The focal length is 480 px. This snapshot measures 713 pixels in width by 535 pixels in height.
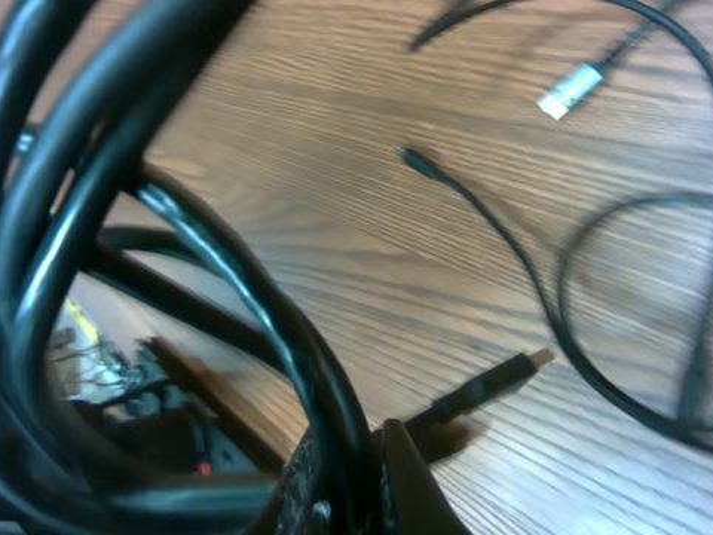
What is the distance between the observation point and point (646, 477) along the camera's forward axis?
0.220 metres

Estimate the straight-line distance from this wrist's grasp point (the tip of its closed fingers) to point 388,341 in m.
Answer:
0.232

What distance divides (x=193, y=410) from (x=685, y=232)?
399 mm

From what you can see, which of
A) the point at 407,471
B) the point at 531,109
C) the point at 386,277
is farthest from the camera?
the point at 386,277

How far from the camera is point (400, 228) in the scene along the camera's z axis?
12.47 inches

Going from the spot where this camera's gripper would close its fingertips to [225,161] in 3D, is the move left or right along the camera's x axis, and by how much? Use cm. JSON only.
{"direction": "left", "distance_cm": 12.5}

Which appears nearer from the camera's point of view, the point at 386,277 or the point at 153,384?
the point at 386,277

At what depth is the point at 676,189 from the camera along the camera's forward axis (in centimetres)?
21.0

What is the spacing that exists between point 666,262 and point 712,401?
0.208ft

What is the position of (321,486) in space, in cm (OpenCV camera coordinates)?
(-0.5, 3.0, 6.7)

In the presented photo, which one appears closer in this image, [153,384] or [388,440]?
[388,440]

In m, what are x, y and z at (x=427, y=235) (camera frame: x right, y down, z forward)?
(0.045, -0.020, 0.302)

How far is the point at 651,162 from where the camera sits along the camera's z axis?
0.217 metres

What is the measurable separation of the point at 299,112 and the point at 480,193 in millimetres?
176

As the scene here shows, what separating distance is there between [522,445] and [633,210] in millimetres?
137

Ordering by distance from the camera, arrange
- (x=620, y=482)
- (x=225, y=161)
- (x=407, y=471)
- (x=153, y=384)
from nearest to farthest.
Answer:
(x=407, y=471), (x=620, y=482), (x=225, y=161), (x=153, y=384)

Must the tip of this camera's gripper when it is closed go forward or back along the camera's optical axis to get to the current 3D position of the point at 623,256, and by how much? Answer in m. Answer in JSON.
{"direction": "forward", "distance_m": 0.131}

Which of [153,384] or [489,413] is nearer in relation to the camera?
[489,413]

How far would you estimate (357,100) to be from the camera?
1.116 feet

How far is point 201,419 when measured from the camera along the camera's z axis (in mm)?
431

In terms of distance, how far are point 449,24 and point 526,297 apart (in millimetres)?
170

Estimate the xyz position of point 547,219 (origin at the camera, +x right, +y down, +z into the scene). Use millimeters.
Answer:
(101, -25, 250)

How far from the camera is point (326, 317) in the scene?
0.366 meters

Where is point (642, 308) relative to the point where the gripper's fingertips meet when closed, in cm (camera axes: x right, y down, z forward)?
(13.1, -1.5, 12.5)

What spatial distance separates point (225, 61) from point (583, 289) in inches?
14.86

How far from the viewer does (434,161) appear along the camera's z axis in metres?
0.297

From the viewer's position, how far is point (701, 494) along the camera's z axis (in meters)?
0.206
